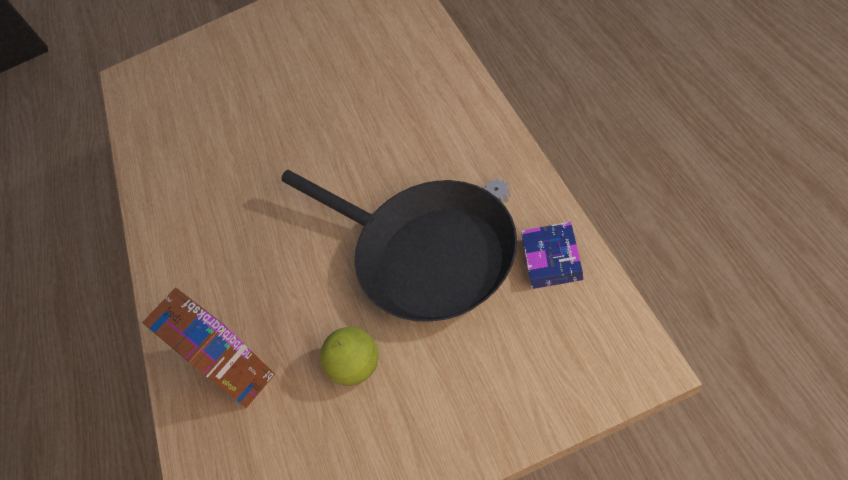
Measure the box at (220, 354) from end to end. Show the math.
Real span: about 18.7 cm
Opposite edges: (160, 304), (261, 389)
Apparent span = sqrt((261 - 160)^2 + (389 - 304)^2) = 132 px
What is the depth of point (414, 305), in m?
1.030
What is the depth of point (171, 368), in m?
1.072
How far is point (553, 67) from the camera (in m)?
2.401
